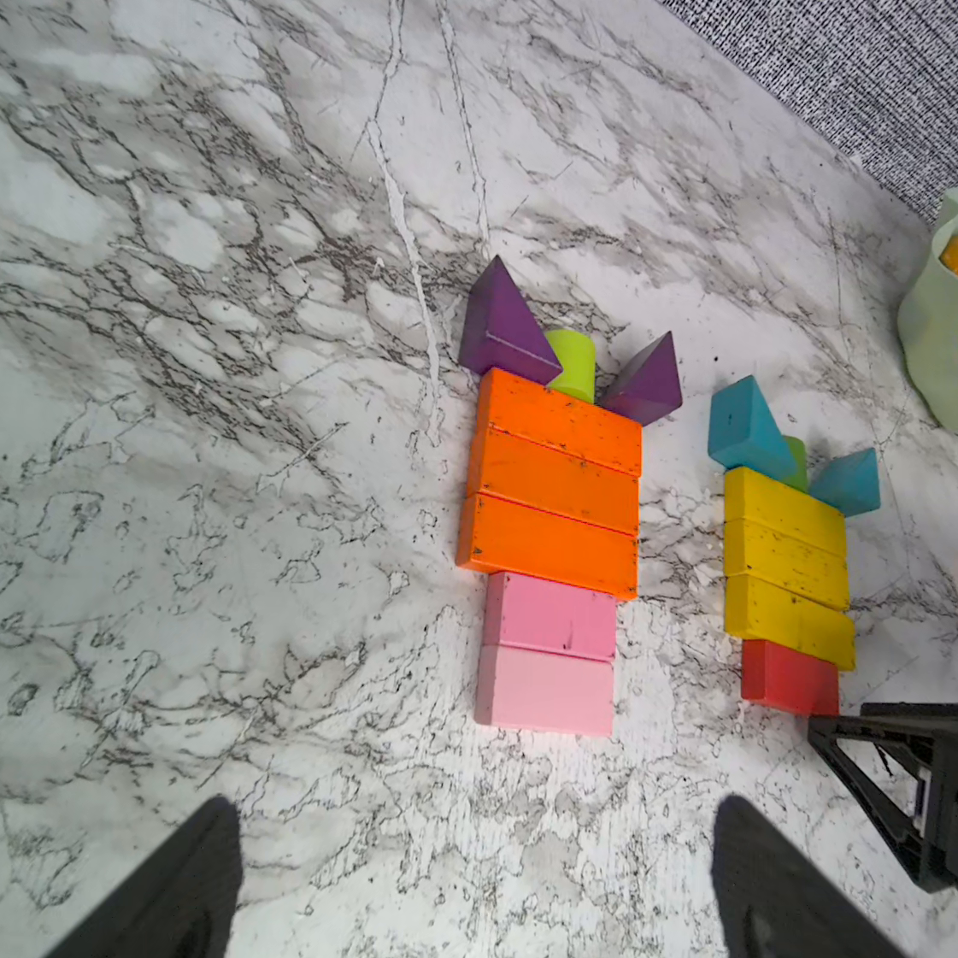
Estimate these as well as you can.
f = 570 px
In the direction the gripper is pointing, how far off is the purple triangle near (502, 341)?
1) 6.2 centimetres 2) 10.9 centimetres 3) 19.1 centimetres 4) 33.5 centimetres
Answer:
3) 19.1 centimetres
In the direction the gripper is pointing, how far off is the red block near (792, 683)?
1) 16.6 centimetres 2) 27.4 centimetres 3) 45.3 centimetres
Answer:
1) 16.6 centimetres
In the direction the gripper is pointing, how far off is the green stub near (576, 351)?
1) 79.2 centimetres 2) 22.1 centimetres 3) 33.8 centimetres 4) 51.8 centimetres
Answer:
2) 22.1 centimetres
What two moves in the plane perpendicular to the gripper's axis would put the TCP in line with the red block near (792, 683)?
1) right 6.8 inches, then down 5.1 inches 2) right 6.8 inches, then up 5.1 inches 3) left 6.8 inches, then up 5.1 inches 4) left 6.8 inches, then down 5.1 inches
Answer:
1) right 6.8 inches, then down 5.1 inches
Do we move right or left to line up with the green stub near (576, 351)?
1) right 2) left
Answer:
1) right
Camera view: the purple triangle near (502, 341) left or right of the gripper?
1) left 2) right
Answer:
2) right
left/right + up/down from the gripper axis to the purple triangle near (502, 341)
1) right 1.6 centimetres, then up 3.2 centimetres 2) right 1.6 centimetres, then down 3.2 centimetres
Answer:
1) right 1.6 centimetres, then up 3.2 centimetres
